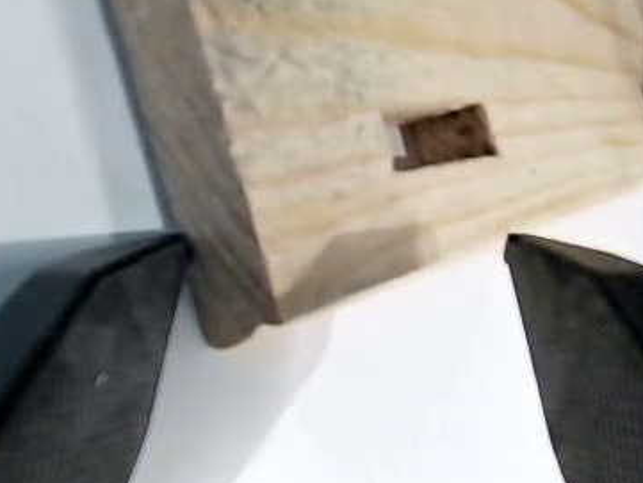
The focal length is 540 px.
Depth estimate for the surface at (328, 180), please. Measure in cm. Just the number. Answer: 9.4
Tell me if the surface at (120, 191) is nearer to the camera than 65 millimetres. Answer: No.
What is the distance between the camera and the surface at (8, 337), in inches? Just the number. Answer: 2.4
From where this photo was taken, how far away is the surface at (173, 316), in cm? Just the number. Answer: 9.1
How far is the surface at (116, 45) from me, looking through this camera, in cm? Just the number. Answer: 9.9
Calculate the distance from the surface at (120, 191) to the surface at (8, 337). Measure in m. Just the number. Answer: 0.037
